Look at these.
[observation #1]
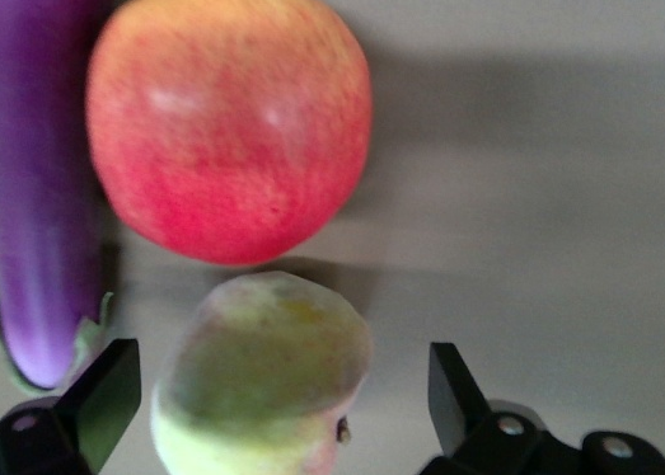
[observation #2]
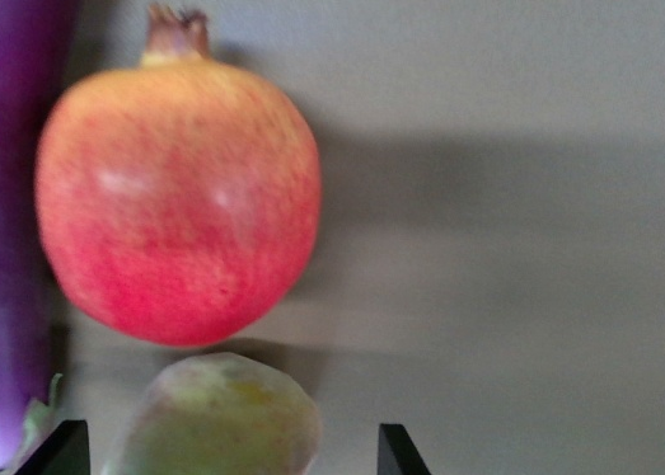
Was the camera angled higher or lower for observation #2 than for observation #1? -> Higher
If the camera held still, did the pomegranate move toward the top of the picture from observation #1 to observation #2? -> No
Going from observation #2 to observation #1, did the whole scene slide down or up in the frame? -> Up
